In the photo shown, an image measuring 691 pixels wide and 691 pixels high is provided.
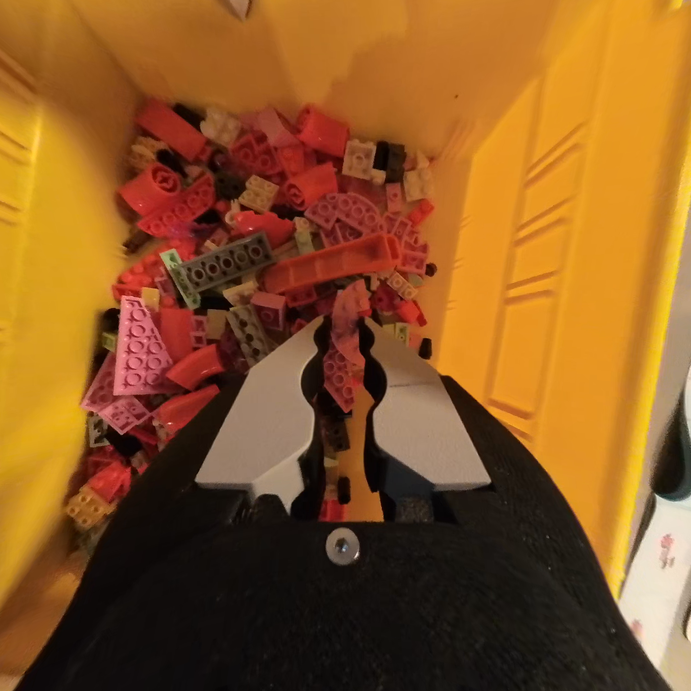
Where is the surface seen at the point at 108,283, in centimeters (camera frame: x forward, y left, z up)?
(15.6, 12.7, 3.3)

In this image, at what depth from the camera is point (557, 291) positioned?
98 mm

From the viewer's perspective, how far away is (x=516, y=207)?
12.7cm

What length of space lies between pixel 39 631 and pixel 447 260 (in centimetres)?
27.8

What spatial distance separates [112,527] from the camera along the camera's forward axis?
57mm

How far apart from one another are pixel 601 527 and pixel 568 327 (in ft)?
0.180

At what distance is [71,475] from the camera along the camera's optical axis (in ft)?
0.504

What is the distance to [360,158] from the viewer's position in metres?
0.167

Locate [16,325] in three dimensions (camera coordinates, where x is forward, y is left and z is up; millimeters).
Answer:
(115, 130, 8)

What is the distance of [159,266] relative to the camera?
0.165 m

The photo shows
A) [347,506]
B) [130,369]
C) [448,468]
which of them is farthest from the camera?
[347,506]

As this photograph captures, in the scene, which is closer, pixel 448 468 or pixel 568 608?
pixel 568 608

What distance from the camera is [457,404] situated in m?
0.084

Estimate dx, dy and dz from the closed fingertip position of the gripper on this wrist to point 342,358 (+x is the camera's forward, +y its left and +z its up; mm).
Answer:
(8, 1, -21)

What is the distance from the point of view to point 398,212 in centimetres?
17.2

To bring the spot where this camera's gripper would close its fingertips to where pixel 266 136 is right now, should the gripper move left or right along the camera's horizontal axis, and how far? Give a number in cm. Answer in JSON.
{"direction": "left", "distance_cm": 4.4}

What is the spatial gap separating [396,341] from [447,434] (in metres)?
0.047

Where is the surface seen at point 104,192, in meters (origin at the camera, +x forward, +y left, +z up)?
(0.144, 0.120, 0.076)

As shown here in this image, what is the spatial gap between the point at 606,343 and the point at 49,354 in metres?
0.210

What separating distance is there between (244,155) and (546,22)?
0.476 feet

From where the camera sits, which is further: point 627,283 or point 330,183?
point 330,183

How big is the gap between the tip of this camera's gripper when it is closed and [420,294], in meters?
0.057

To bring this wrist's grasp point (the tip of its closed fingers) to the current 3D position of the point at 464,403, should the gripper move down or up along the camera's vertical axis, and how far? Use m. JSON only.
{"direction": "down", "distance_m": 0.030}

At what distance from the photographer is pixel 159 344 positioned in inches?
6.31

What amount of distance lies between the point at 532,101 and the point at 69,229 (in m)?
0.211

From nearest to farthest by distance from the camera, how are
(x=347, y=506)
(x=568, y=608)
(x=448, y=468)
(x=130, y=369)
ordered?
(x=568, y=608)
(x=448, y=468)
(x=130, y=369)
(x=347, y=506)

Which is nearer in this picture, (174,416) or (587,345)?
(587,345)
